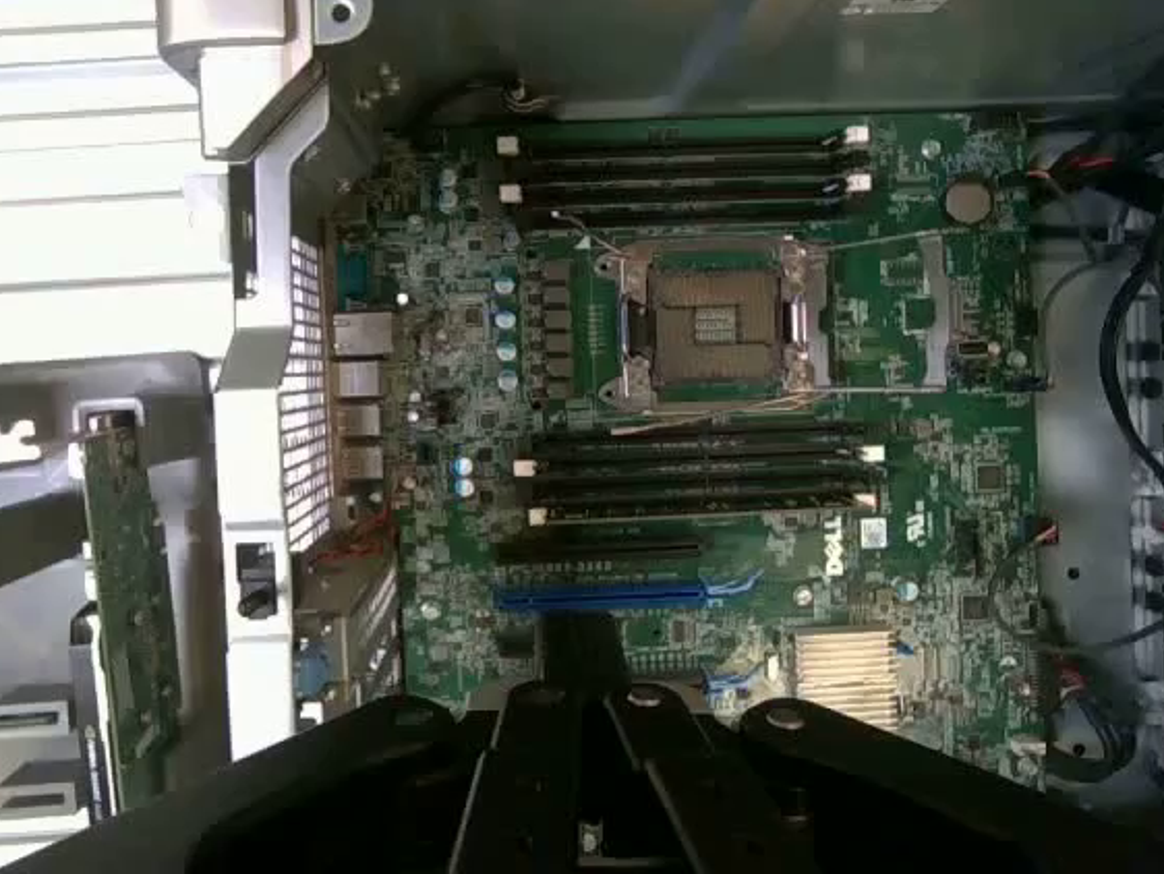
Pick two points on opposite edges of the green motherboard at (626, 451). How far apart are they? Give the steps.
Actual size: about 28.5 cm
Endpoints: (384, 454), (1034, 447)
Size in the image = sqrt((1034 - 384)^2 + (454 - 447)^2) = 650 px
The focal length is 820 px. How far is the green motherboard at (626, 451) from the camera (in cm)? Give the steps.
Depth = focal length * actual size / size in the image = 820 * 28.5 / 650 = 36.0 cm
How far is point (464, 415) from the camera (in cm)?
35.7
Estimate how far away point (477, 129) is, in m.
0.353
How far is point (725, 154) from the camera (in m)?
0.352
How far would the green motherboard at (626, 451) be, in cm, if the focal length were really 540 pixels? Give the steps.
Depth = focal length * actual size / size in the image = 540 * 28.5 / 650 = 23.7 cm
